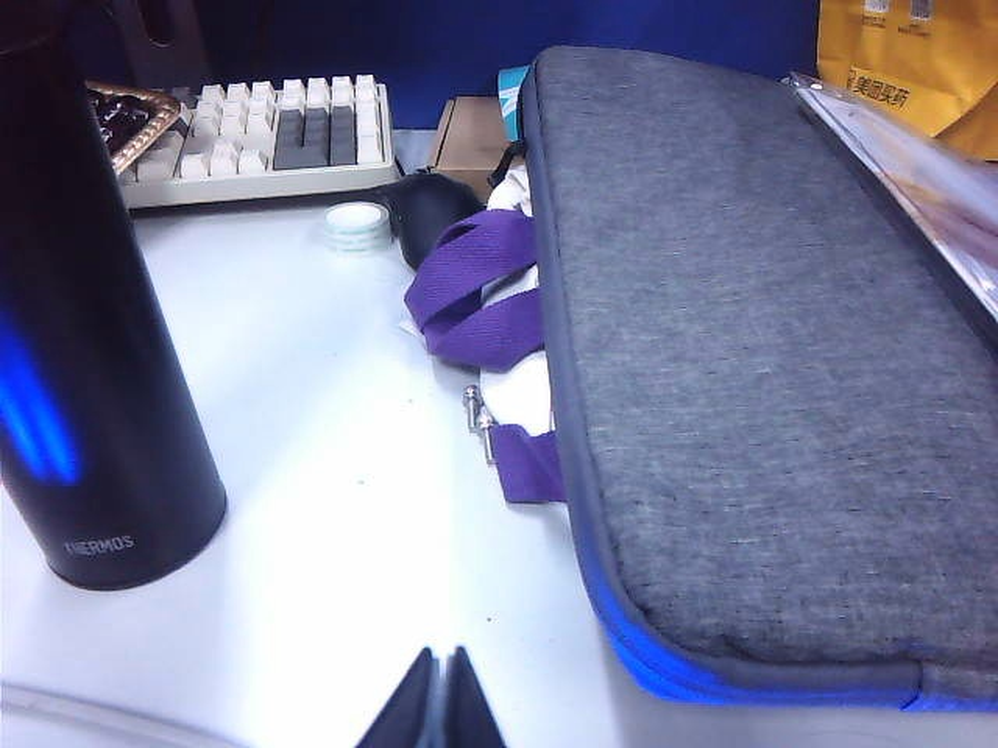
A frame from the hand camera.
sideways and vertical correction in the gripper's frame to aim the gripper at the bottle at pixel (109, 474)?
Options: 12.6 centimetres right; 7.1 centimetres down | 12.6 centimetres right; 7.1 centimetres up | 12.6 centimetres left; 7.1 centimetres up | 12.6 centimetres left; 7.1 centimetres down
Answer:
12.6 centimetres left; 7.1 centimetres down
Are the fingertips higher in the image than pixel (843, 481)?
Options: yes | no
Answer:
no
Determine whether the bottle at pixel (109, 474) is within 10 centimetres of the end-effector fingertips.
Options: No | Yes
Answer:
No
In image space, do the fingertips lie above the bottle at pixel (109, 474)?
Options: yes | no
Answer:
no
